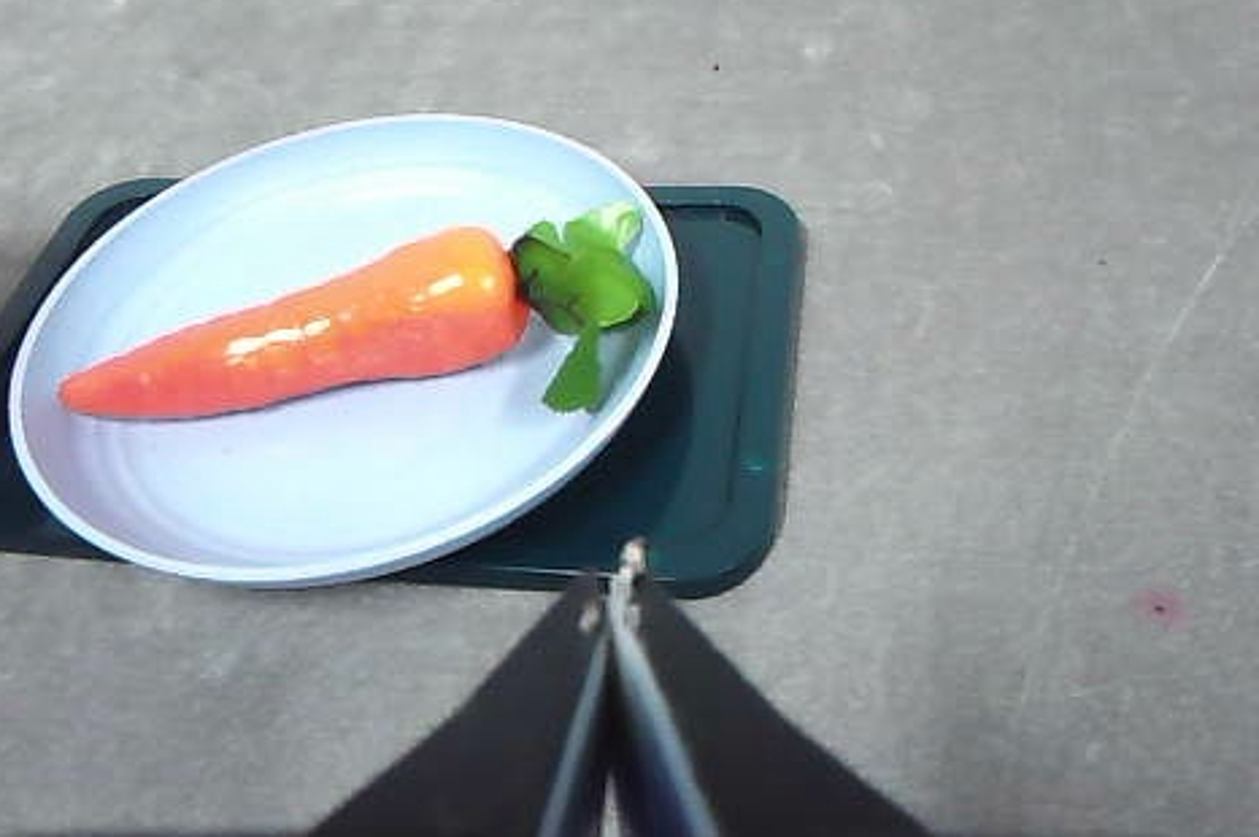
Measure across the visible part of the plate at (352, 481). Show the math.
Actual size ≈ 19.1 cm
Edge pixels: (10, 436), (676, 270)
Size in the image = √((676 − 10)² + (436 − 270)²) = 686 px
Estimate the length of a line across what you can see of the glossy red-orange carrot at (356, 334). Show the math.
Actual size ≈ 12.2 cm
Edge pixels: (128, 418), (514, 277)
Size in the image = √((514 − 128)² + (418 − 277)²) = 411 px
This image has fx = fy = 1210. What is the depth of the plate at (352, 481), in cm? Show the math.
Distance from the camera = focal length × actual size / size in the image = 1210 × 19.1 / 686 = 33.7 cm
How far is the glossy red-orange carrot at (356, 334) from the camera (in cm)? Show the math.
Distance from the camera = focal length × actual size / size in the image = 1210 × 12.2 / 411 = 35.9 cm
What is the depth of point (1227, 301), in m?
0.367
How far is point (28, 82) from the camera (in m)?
0.537
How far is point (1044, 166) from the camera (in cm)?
42.0
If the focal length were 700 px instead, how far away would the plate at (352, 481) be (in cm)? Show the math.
Distance from the camera = focal length × actual size / size in the image = 700 × 19.1 / 686 = 19.5 cm
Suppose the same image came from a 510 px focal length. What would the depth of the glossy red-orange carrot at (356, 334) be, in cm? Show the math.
Distance from the camera = focal length × actual size / size in the image = 510 × 12.2 / 411 = 15.1 cm
